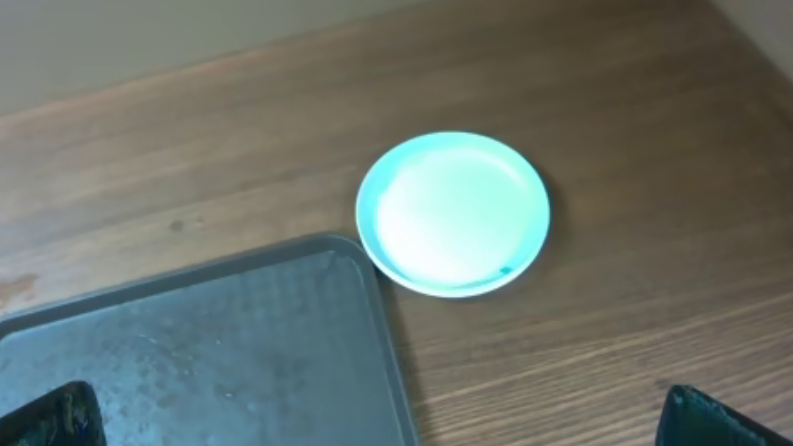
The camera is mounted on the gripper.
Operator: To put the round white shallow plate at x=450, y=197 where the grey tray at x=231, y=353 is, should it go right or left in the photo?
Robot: Left.
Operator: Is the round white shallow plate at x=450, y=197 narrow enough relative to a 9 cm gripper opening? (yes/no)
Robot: No.
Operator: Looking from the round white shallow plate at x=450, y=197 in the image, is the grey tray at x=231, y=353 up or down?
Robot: Down.
